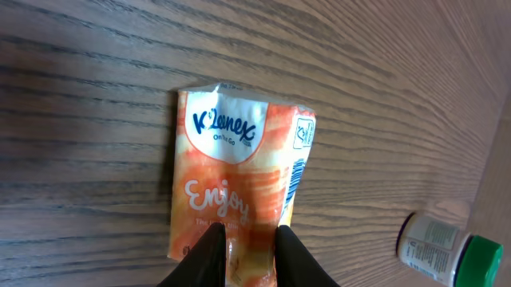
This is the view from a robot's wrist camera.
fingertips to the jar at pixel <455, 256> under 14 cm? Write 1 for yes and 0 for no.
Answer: 0
